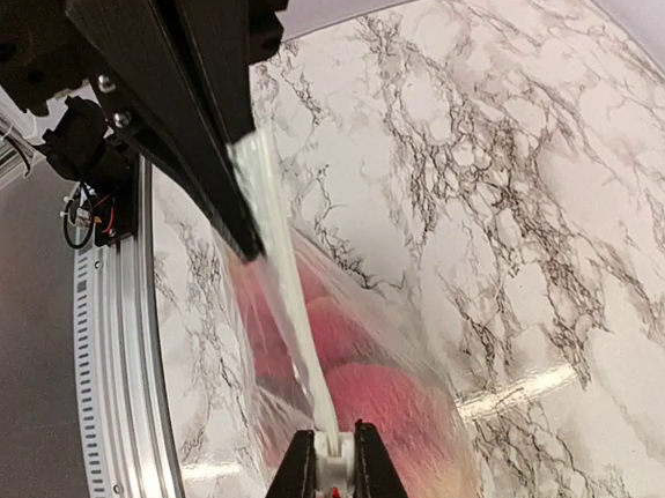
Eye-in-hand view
Determine whether point [245, 402] is positioned at a distance of less than 8.3 inches from the camera.
=> no
I want to know how far point [564, 359] is from the camera.
=> About 11.6 inches.
in the picture how much farther away point [400, 77] is than point [507, 154]
=> About 2.9 inches further away.
How far into the scene is point [279, 232], counting from the camera?
=> Somewhere near 3.5 inches.
distance camera point [87, 385]
=> 15.4 inches.
the depth at point [539, 117]?
=> Roughly 15.4 inches.
